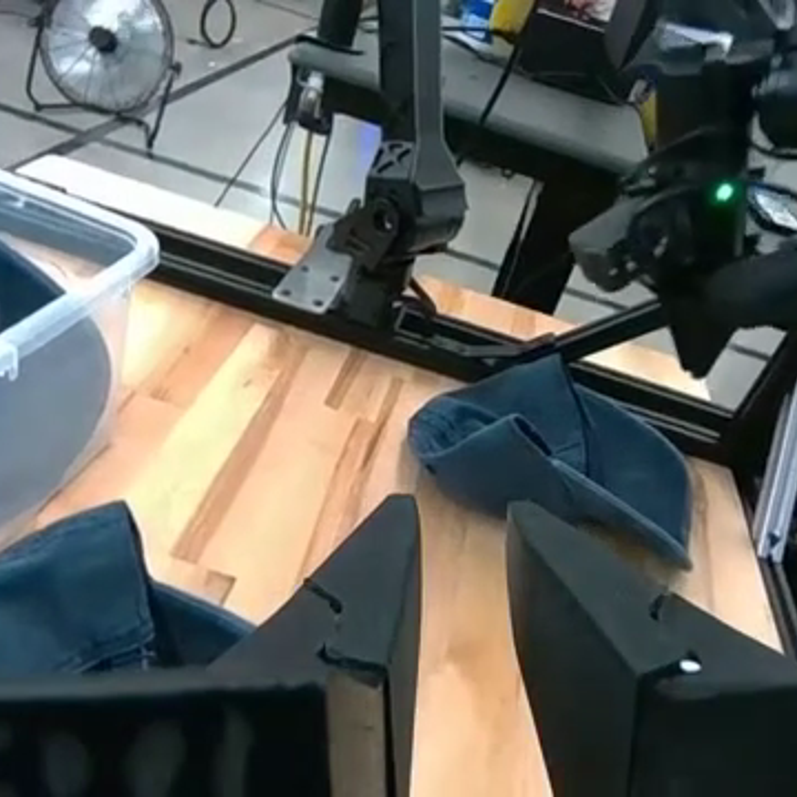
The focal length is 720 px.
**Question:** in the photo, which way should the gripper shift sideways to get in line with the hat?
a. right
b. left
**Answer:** a.

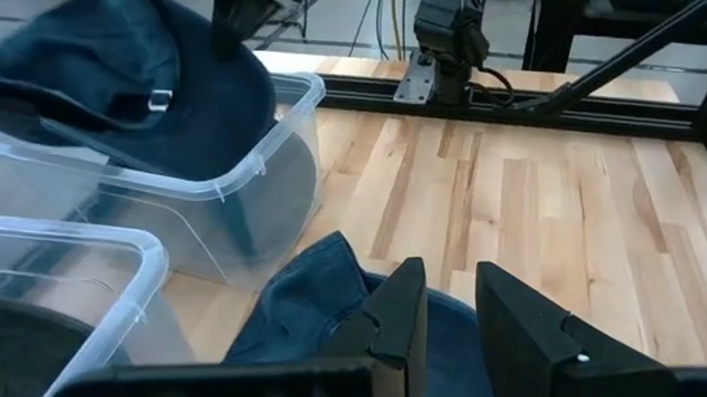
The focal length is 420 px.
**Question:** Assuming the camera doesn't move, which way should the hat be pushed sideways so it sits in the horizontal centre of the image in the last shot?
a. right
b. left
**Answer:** a.

